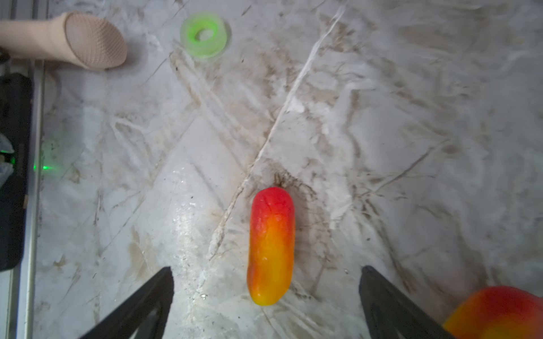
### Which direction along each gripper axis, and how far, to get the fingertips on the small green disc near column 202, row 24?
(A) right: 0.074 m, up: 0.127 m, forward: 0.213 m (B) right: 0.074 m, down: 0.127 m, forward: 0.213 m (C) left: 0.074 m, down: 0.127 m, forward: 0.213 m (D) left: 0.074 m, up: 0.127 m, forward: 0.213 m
(D)

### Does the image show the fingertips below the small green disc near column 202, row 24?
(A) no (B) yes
(B)

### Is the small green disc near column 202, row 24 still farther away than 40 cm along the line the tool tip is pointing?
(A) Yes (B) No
(B)

